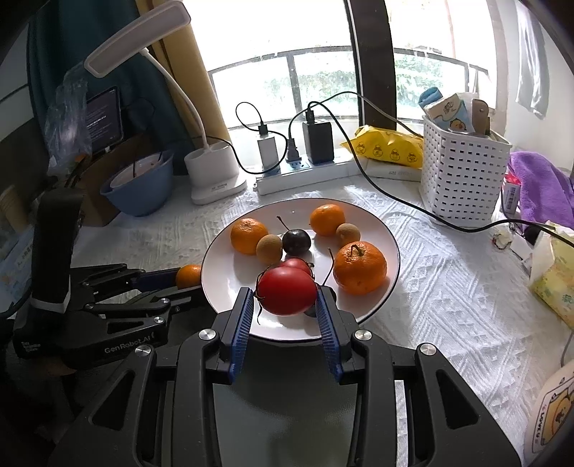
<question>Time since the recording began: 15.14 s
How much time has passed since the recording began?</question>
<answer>15.14 s have passed since the recording began.</answer>
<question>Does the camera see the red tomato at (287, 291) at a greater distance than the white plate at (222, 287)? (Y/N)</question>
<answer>N.</answer>
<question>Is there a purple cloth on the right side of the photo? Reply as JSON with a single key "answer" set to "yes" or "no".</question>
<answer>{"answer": "yes"}</answer>
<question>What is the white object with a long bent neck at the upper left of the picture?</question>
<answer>A desk lamp</answer>
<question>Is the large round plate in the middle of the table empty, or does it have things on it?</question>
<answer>It has things on it</answer>
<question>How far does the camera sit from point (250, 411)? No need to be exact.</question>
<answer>12 centimetres.</answer>
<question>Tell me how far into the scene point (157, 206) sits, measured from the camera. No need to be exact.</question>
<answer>36 centimetres.</answer>
